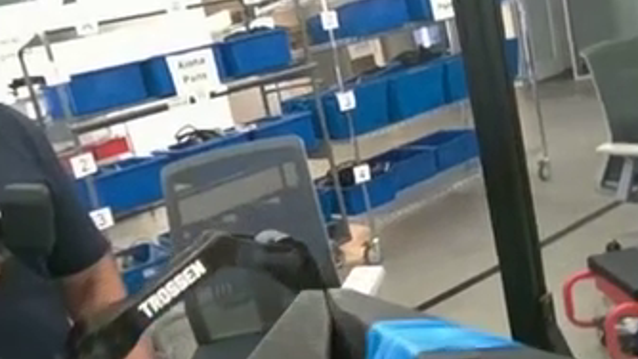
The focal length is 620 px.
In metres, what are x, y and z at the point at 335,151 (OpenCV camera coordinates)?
(0.090, -0.172, 3.960)

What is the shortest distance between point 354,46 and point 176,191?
2.32 meters

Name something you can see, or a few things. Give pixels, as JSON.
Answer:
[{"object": "person", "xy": [14, 174]}]

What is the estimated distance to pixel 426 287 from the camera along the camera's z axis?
335.0 centimetres

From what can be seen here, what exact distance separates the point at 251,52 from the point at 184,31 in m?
0.39

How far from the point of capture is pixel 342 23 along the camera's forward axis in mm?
3804

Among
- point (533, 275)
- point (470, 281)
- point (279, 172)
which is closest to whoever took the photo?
point (533, 275)

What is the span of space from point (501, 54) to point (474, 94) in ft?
0.15

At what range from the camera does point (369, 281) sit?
1653 millimetres

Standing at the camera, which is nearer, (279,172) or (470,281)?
(279,172)

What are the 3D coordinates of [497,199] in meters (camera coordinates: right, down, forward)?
(0.179, 0.021, 0.644)

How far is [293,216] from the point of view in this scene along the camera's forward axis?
188.4 centimetres

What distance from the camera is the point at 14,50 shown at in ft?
9.79

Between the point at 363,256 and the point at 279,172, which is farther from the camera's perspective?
the point at 363,256

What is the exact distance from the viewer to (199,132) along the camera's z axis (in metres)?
3.43

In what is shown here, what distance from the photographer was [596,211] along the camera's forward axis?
3.92 m

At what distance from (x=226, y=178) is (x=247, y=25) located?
198.2cm

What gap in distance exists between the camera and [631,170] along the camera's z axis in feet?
9.51
